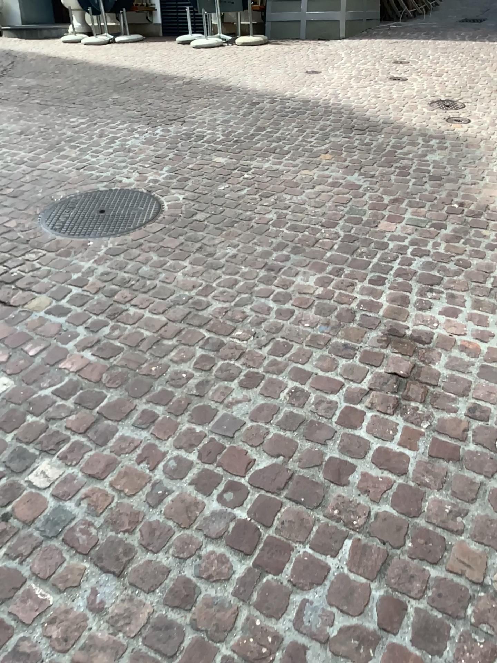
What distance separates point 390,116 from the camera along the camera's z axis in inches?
183

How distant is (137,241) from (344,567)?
204 cm

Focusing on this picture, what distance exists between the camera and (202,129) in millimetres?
4559

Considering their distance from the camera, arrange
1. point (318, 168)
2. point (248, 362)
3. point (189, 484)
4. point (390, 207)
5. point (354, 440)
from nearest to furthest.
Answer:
point (189, 484) → point (354, 440) → point (248, 362) → point (390, 207) → point (318, 168)

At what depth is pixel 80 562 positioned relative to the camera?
57.8 inches

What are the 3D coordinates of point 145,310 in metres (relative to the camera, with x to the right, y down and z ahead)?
(-0.44, -0.06, 2.41)

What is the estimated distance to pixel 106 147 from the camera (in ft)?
14.0

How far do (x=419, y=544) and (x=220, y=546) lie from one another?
0.53m

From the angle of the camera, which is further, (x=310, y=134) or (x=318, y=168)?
(x=310, y=134)

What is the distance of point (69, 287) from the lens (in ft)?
8.54

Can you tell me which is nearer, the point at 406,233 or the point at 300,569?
the point at 300,569

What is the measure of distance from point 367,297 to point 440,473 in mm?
966

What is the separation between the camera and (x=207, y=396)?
1963 mm

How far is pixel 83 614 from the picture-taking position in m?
1.36

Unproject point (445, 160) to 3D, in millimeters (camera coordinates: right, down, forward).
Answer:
(1347, -1114, 3783)

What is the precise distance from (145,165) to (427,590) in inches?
130

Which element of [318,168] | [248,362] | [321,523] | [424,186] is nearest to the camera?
[321,523]

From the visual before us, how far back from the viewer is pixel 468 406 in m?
1.87

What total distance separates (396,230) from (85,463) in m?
2.01

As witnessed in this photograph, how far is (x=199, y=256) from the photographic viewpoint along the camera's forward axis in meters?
2.79

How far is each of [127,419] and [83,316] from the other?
27.4 inches

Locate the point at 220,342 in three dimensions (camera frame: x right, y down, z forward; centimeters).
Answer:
(-11, 7, 221)

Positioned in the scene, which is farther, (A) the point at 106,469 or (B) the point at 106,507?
(A) the point at 106,469
